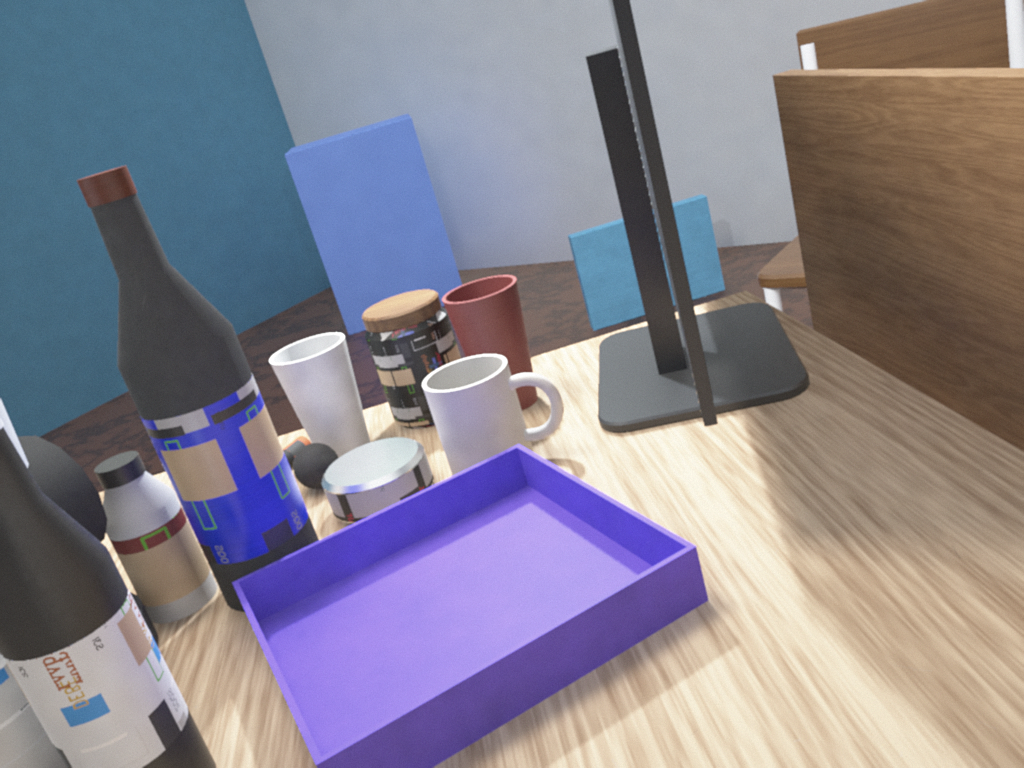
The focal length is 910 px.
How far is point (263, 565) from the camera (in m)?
0.61
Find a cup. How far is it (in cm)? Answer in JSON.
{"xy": [323, 391], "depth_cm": 79.2}
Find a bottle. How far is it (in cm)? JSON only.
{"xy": [197, 399], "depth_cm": 57.2}
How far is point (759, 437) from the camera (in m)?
0.66
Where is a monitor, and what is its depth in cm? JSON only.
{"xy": [728, 334], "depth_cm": 83.2}
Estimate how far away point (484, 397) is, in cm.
68.7
